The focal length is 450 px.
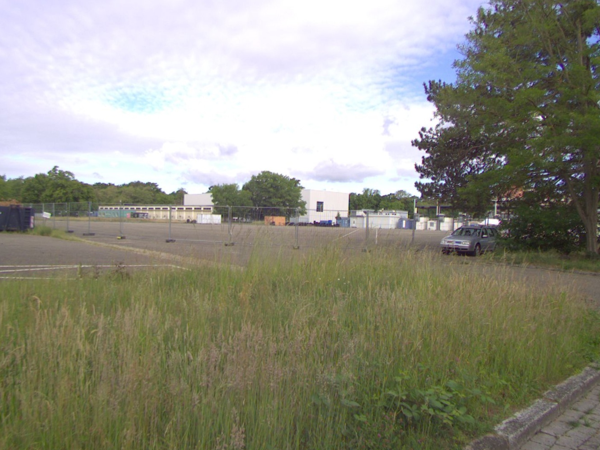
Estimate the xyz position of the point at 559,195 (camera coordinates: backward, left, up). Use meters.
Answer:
(-22.33, -12.13, 1.32)

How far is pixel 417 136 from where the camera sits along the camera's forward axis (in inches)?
1115

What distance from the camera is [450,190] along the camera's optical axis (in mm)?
27393

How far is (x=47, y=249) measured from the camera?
14.9 m

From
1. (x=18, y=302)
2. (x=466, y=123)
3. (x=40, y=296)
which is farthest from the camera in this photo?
(x=466, y=123)

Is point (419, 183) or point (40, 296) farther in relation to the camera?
point (419, 183)

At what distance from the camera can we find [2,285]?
5518 mm

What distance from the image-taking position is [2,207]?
26202 mm

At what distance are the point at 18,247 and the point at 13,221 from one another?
13.9 meters

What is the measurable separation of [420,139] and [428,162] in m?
1.54

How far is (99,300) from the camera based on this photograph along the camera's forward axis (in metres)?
4.86

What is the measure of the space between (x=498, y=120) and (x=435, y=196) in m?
5.90

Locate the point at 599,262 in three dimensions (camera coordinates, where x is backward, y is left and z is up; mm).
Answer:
(-17307, -10790, -1311)

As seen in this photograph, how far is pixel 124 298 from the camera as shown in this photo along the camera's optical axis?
494 cm

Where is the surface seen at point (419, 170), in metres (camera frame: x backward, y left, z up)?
(-30.09, -7.67, 3.37)

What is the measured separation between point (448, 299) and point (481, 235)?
1852 cm

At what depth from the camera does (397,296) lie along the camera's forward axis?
5708mm

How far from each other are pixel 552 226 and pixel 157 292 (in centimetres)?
1940

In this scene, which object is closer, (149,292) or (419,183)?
(149,292)

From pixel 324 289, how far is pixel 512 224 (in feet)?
58.2

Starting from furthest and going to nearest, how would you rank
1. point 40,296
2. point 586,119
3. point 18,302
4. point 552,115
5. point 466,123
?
point 466,123 > point 552,115 > point 586,119 > point 40,296 > point 18,302

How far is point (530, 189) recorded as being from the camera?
2392cm

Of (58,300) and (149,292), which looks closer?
(58,300)
